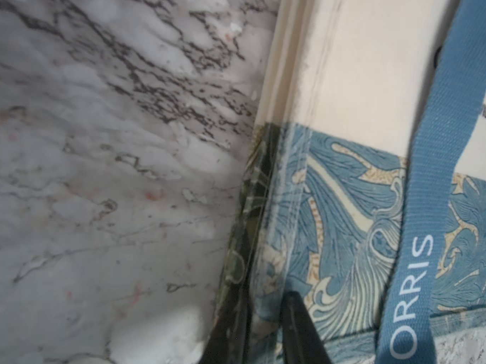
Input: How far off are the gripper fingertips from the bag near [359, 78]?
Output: 9.2 cm
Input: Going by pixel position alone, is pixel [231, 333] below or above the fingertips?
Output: below
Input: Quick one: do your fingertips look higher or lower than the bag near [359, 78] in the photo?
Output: lower
